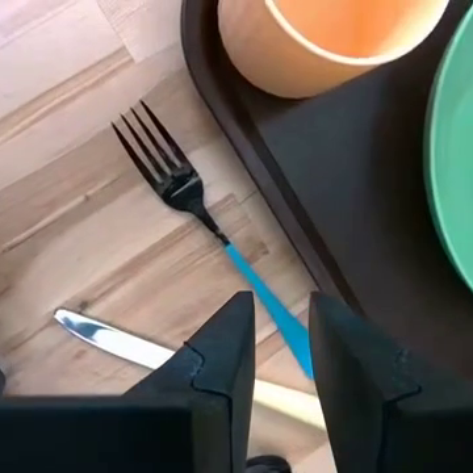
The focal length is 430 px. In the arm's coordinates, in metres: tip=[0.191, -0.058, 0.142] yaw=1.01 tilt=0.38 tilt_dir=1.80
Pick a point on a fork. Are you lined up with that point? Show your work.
Fork: at (167, 170)
Going straight down, the gripper lands at: (197, 253)
Error right in the picture ≈ -0.017 m
Error up in the picture ≈ 0.048 m
Picture right, in the arm's axes = (cos(yaw), sin(yaw)) = (cos(1.01), sin(1.01)) = (0.532, 0.847)
Picture up, in the arm's axes = (-sin(yaw), cos(yaw)) = (-0.847, 0.532)
Move = error right × picture right + error up × picture up = -0.017 × (0.532, 0.847) + 0.048 × (-0.847, 0.532) = (-0.050, 0.011) m
Goal = tip + move = (0.191, -0.058) + (-0.050, 0.011) = (0.141, -0.047) m
Length of the move = √((-0.050)² + 0.011²) = 0.051 m
Lined up (within 0.02 m)? 0.051 ≥ 0.02, so no
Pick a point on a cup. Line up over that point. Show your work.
Cup: at (304, 45)
Going straight down, the gripper lands at: (197, 253)
Error right in the picture ≈ 0.026 m
Error up in the picture ≈ 0.087 m
Picture right, in the arm's axes = (cos(yaw), sin(yaw)) = (cos(1.01), sin(1.01)) = (0.532, 0.847)
Picture up, in the arm's axes = (-sin(yaw), cos(yaw)) = (-0.847, 0.532)
Move = error right × picture right + error up × picture up = 0.026 × (0.532, 0.847) + 0.087 × (-0.847, 0.532) = (-0.060, 0.068) m
Goal = tip + move = (0.191, -0.058) + (-0.060, 0.068) = (0.131, 0.010) m
Length of the move = √((-0.060)² + 0.068²) = 0.091 m
Already lined up (within 0.02 m)? 0.091 ≥ 0.02, so no
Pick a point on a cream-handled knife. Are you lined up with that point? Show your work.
Cream-handled knife: at (298, 405)
Going straight down, the gripper lands at: (197, 253)
Error right in the picture ≈ 0.064 m
Error up in the picture ≈ -0.099 m
Picture right, in the arm's axes = (cos(yaw), sin(yaw)) = (cos(1.01), sin(1.01)) = (0.532, 0.847)
Picture up, in the arm's axes = (-sin(yaw), cos(yaw)) = (-0.847, 0.532)
Move = error right × picture right + error up × picture up = 0.064 × (0.532, 0.847) + (-0.099) × (-0.847, 0.532) = (0.118, 0.002) m
Goal = tip + move = (0.191, -0.058) + (0.118, 0.002) = (0.309, -0.056) m
Length of the move = √(0.118² + 0.002²) = 0.118 m
Lined up (within 0.02 m)? 0.118 ≥ 0.02, so no
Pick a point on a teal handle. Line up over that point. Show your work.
Teal handle: at (292, 330)
Going straight down, the gripper lands at: (197, 253)
Error right in the picture ≈ 0.059 m
Error up in the picture ≈ -0.051 m
Picture right, in the arm's axes = (cos(yaw), sin(yaw)) = (cos(1.01), sin(1.01)) = (0.532, 0.847)
Picture up, in the arm's axes = (-sin(yaw), cos(yaw)) = (-0.847, 0.532)
Move = error right × picture right + error up × picture up = 0.059 × (0.532, 0.847) + (-0.051) × (-0.847, 0.532) = (0.075, 0.023) m
Goal = tip + move = (0.191, -0.058) + (0.075, 0.023) = (0.266, -0.035) m
Length of the move = √(0.075² + 0.023²) = 0.078 m
Already lined up (within 0.02 m)? 0.078 ≥ 0.02, so no
